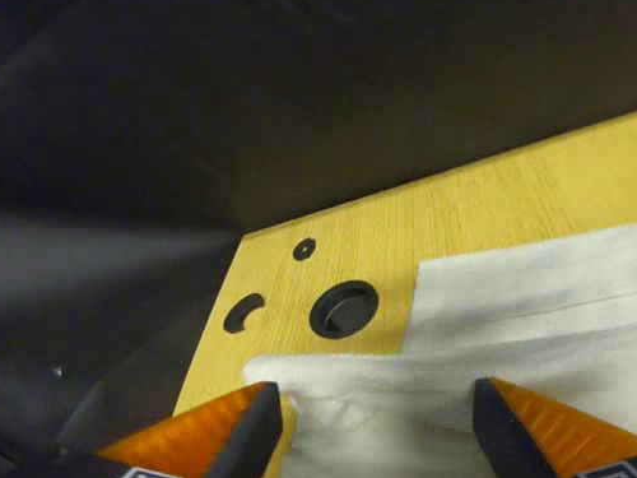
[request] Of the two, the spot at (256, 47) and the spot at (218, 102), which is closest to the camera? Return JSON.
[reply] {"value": "spot at (256, 47)"}
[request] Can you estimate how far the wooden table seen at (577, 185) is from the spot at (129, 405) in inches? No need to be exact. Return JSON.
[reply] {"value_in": 23}
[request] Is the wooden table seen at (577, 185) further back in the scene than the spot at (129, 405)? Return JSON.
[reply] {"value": false}
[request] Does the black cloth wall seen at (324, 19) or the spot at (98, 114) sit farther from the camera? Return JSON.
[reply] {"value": "spot at (98, 114)"}
